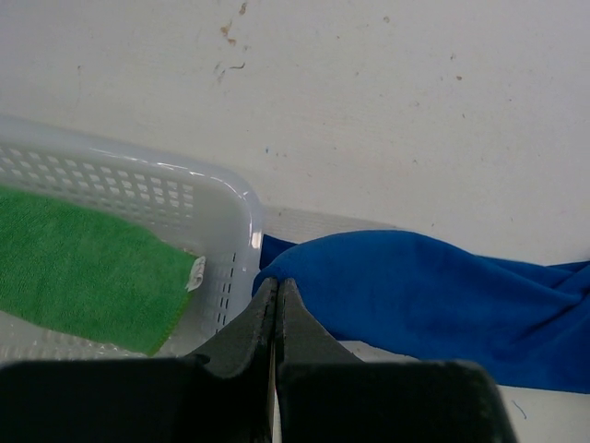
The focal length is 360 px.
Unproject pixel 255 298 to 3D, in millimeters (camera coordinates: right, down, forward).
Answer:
(-15, 24, 119)

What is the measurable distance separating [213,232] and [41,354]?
16.6 cm

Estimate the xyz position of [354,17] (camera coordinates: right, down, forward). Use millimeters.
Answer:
(60, -231, 398)

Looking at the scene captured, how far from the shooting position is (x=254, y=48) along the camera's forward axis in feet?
1.197

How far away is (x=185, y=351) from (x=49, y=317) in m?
0.108

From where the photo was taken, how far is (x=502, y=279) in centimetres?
36.0

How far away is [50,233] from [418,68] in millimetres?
390

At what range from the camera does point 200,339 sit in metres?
0.292

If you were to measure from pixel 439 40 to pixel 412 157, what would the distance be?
0.511 feet

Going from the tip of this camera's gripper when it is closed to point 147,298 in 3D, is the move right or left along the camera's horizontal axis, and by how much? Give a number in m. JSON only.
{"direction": "left", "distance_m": 0.093}

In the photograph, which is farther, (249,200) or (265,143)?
(265,143)

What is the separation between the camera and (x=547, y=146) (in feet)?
1.414

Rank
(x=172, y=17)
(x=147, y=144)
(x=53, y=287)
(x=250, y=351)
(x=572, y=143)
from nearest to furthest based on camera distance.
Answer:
(x=250, y=351)
(x=53, y=287)
(x=147, y=144)
(x=172, y=17)
(x=572, y=143)

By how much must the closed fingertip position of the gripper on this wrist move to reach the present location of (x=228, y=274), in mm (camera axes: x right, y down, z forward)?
(-41, 9, 95)

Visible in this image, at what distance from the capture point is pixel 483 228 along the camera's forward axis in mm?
391

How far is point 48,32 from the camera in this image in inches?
12.63

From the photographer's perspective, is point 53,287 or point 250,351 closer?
point 250,351

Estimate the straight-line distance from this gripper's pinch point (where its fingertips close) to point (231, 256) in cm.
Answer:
10.2

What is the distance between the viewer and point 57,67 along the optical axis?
0.318m

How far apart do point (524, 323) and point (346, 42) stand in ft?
1.156

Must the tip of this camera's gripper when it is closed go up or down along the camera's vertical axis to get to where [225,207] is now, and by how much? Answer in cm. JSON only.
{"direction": "up", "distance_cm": 3.6}

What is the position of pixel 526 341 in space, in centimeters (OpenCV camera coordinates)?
(23.5, 12.1, 36.9)

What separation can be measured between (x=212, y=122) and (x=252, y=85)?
0.057m

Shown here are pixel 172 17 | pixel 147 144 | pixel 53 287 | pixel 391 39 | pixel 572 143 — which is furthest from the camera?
pixel 572 143

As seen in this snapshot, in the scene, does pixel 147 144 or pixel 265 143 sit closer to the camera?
pixel 147 144

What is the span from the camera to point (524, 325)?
0.370 meters

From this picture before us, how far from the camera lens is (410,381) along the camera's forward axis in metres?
0.032
